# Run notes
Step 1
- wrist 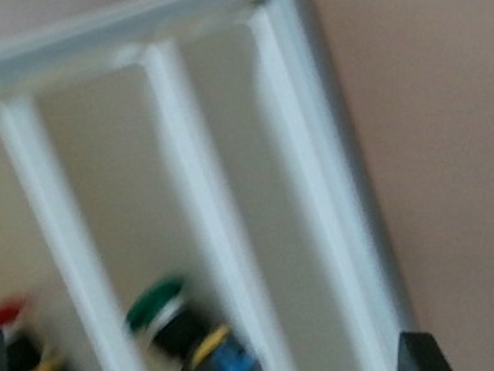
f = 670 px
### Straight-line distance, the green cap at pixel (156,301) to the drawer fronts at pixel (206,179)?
Roughly 7.8 cm.

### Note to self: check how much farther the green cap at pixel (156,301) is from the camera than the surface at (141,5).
Looks like 6.8 cm.

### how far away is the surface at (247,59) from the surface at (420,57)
It comes to 8.4 cm.

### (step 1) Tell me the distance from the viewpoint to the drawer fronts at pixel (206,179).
29.6 cm from the camera.

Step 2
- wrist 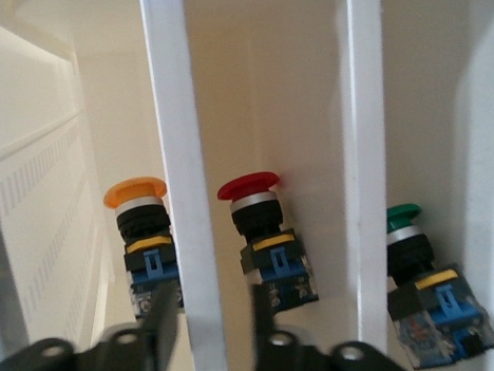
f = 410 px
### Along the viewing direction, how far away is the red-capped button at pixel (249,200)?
I'd estimate 24.3 cm.

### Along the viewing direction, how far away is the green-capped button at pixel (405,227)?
Estimated at 21.9 cm.

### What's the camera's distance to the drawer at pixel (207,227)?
It's about 12.9 cm away.

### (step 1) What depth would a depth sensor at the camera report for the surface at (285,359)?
Close to 31.7 cm.

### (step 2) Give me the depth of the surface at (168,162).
That's 12.1 cm.

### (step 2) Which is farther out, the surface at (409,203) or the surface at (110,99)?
That would be the surface at (110,99).

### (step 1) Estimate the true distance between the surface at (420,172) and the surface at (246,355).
Around 12.0 cm, point to point.

